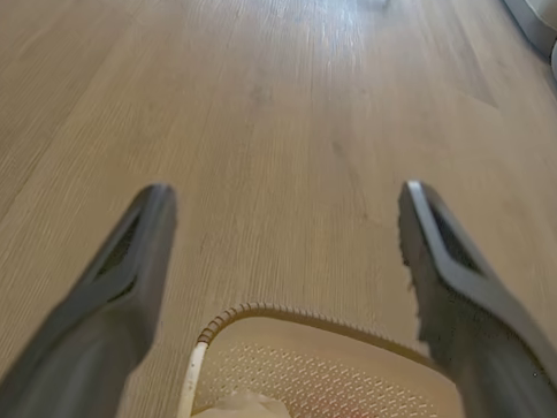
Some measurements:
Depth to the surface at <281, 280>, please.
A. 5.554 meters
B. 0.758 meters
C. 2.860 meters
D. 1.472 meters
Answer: B
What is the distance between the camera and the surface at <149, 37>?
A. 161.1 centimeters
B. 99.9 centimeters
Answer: B
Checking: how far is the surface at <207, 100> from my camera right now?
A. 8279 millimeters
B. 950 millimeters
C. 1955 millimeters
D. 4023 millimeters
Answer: B
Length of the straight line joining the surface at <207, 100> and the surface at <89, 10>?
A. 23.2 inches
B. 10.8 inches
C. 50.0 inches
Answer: B
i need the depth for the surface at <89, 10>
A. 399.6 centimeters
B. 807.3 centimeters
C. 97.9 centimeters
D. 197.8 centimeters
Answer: C
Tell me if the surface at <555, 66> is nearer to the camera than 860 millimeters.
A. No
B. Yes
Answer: A
